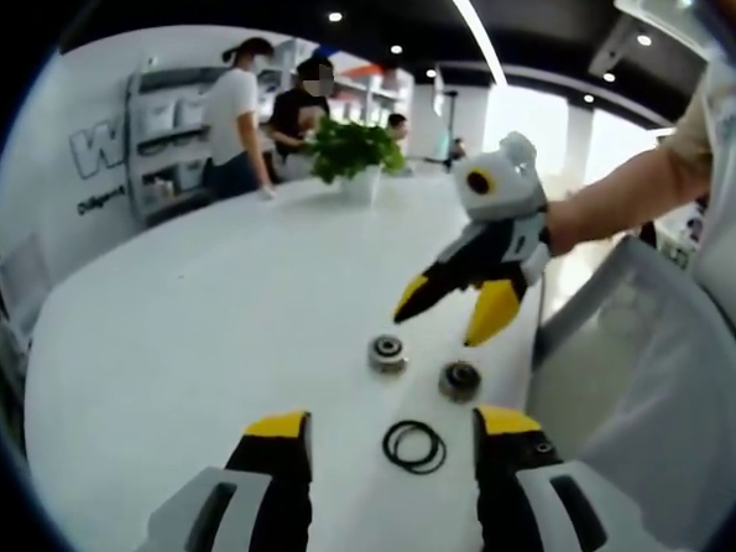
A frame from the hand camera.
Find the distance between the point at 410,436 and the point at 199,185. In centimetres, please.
237.6 cm

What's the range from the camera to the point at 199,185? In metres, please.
1.813 m

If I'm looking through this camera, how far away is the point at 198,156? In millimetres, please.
1754 mm

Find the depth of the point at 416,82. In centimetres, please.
415.6 cm

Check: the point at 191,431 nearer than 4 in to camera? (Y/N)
N

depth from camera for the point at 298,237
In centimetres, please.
59.6 cm

